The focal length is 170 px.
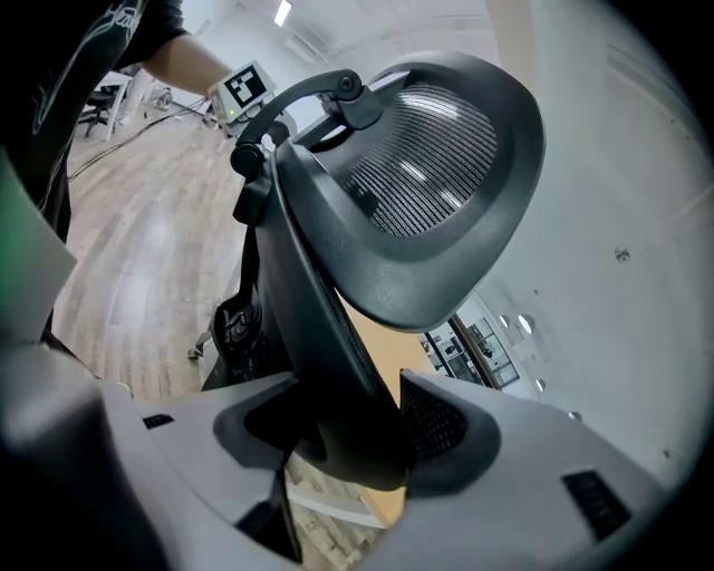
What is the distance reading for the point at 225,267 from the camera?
44.52 inches

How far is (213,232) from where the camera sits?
1196 mm

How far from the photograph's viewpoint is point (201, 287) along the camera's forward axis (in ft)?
2.932

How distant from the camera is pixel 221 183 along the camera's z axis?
5.300 ft

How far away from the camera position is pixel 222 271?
1.086 meters

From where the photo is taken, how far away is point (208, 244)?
1094 mm

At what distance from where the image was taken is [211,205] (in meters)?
1.323
